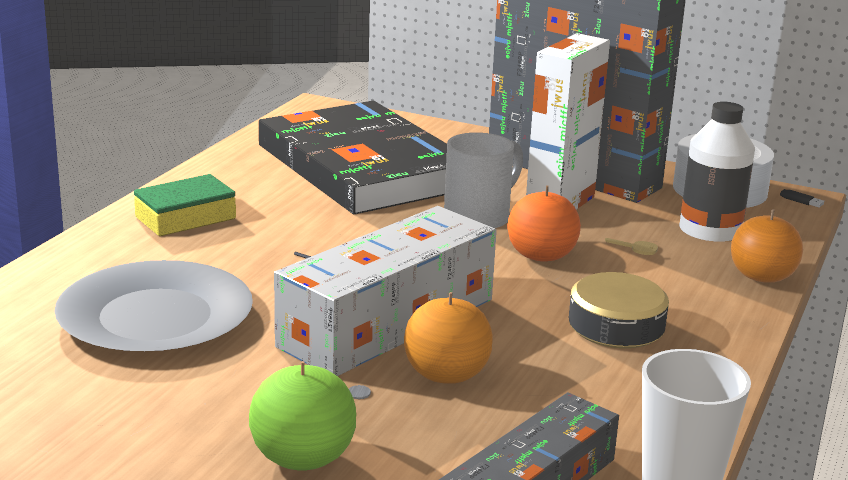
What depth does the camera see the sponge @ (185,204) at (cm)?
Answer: 131
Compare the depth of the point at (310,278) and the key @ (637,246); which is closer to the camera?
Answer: point at (310,278)
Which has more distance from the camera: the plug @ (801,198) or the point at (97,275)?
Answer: plug @ (801,198)
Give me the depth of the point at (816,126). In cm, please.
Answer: 167
